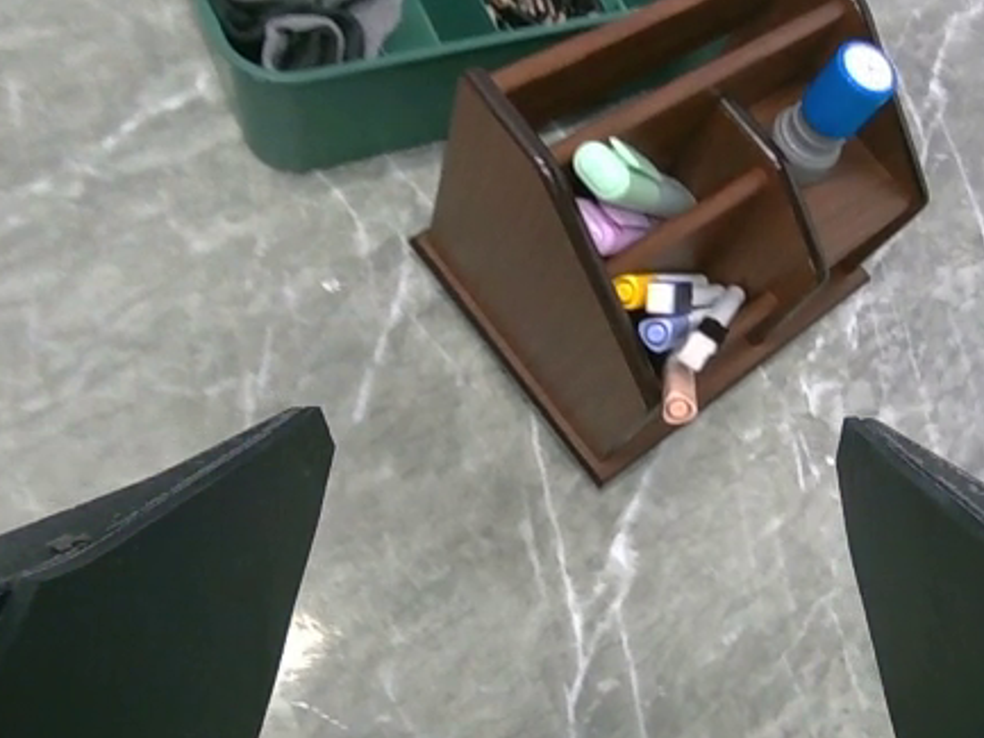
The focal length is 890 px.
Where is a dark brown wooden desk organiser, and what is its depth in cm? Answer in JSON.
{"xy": [507, 244], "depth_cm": 35.1}
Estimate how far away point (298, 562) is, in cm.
13.6
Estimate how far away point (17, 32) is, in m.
0.416
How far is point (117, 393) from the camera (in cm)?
36.4
